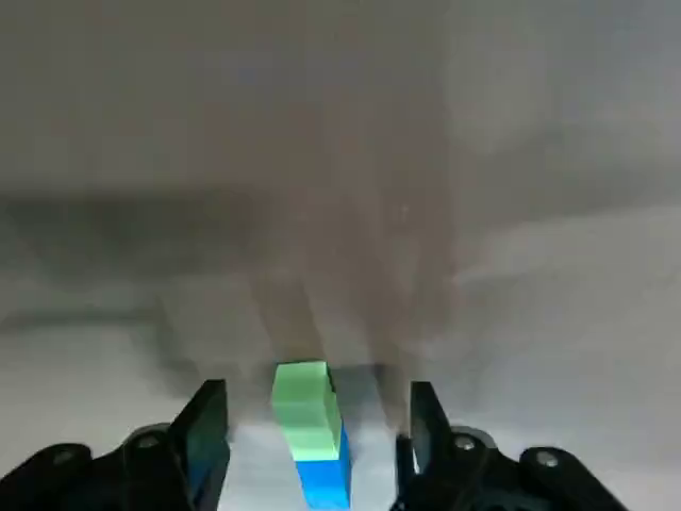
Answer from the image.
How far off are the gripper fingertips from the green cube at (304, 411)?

The gap is 0.4 inches.

